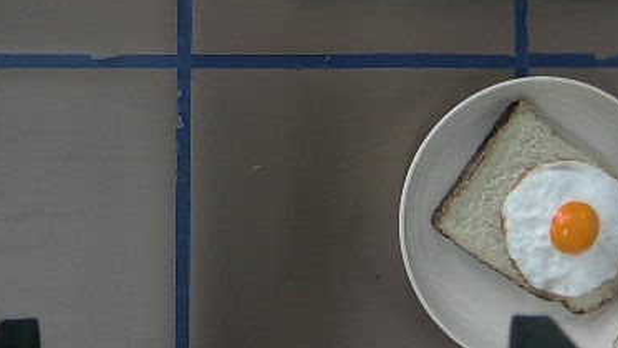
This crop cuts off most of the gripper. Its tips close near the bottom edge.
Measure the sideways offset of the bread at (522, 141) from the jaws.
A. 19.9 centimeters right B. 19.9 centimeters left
A.
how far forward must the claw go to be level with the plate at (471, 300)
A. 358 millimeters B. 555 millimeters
A.
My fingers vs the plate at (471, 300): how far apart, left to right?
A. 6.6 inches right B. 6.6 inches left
A.
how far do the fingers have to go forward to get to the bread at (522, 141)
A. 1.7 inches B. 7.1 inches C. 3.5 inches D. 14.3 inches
D.
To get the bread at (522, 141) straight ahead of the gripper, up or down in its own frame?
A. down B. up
A.
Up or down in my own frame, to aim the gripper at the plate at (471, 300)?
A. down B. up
A.
